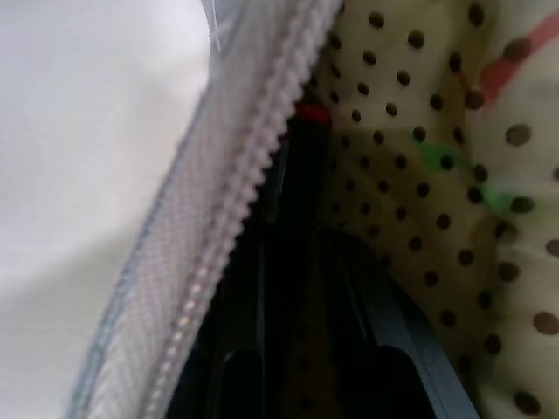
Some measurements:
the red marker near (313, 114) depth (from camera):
9.7 centimeters
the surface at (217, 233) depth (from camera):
6.8 centimeters
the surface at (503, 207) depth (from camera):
6.7 centimeters
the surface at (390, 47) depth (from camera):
7.9 centimeters
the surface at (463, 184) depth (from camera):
7.4 centimeters
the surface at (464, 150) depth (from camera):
7.3 centimeters
